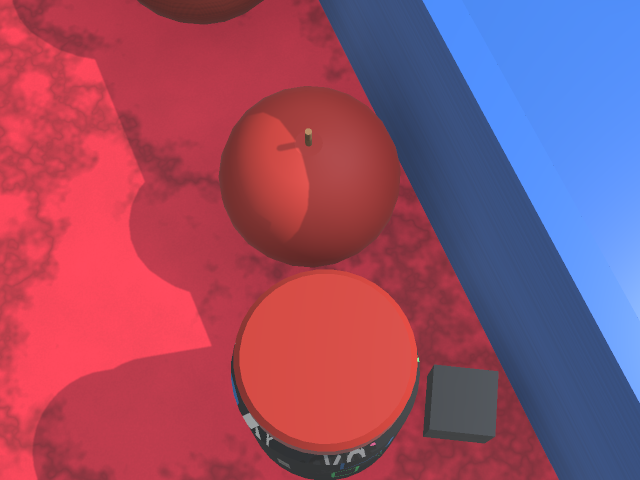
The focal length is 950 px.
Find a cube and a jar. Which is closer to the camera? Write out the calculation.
Cube: at (461, 404), depth: about 35.5 cm
Jar: at (325, 373), depth: about 28.6 cm
Comparison: 28.6 < 35.5
Answer: jar
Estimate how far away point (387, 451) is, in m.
0.37
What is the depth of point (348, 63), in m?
0.43
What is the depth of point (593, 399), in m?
0.29
